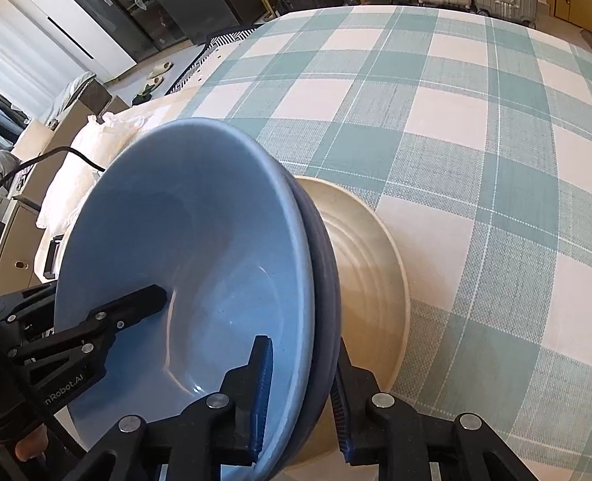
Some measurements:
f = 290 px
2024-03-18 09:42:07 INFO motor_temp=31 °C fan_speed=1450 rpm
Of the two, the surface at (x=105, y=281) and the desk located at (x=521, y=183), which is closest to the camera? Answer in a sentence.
Weighing the surface at (x=105, y=281) against the desk located at (x=521, y=183) for camera distance, the nearer is the surface at (x=105, y=281).
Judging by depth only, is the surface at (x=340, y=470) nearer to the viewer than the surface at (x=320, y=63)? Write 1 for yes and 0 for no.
1
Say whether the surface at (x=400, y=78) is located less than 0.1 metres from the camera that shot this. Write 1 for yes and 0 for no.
0
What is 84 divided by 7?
12
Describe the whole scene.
A blue bowl is tilted on its side against a darker dish, with black gripper parts around it and a round cream dish behind. They are over a table covered with a green and white checked cloth. The cluttered background on the left includes drawers, a white plastic bag and a pair of shoes on the floor.
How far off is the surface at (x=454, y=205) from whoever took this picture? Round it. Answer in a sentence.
The picture puts the surface at (x=454, y=205) at a depth of 0.22 metres.
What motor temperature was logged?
31 °C
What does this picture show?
Black gripper jaws are at a blue bowl stacked with a darker dish, beside a cream-coloured dish on a checked tablecloth.
